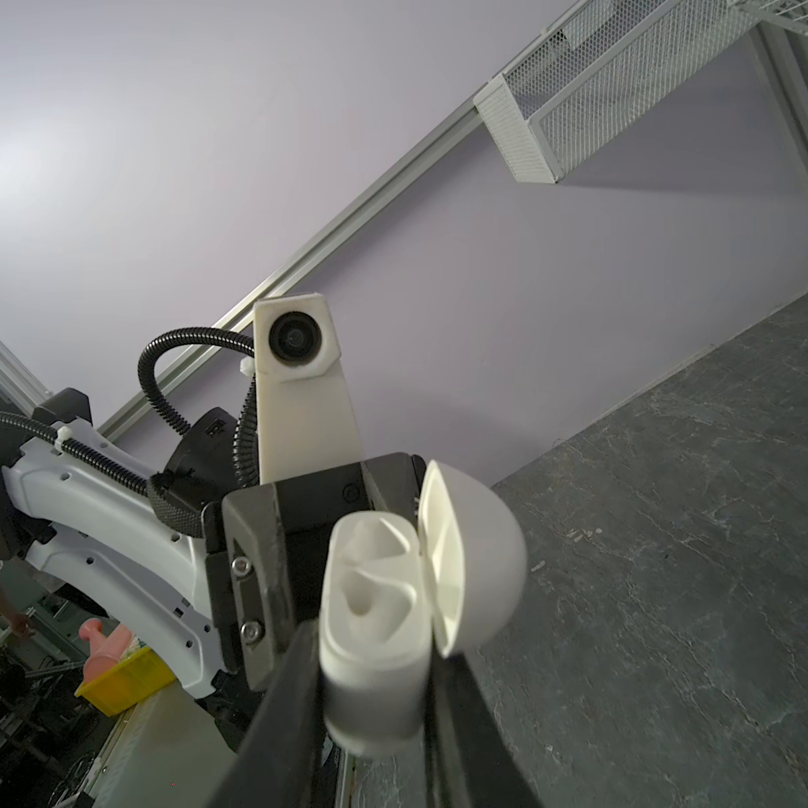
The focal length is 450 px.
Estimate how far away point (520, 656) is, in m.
0.40
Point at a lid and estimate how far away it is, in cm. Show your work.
Pixel: (468, 531)
Opposite edges: (424, 561), (523, 546)
Size in pixels = √((523 − 424)² + (561 − 546)²) = 100 px
Physical size ≈ 1.9 cm
Distance from the camera = focal length × physical size ÷ size in pixels = 450 × 1.9 ÷ 100 = 8.6 cm
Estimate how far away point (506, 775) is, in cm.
6.0
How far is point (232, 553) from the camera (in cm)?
15.3
